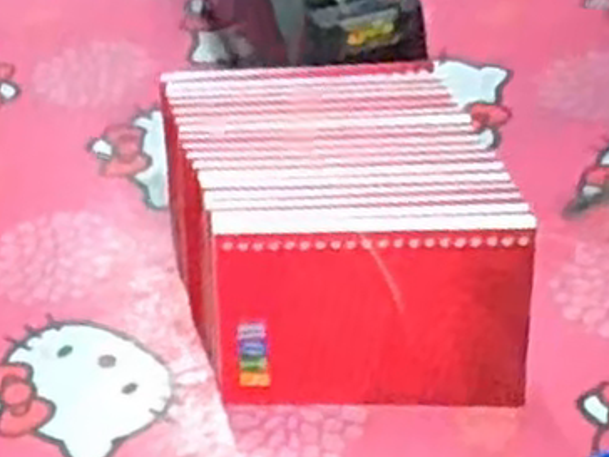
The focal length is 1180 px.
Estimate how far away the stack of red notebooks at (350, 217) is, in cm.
53.3
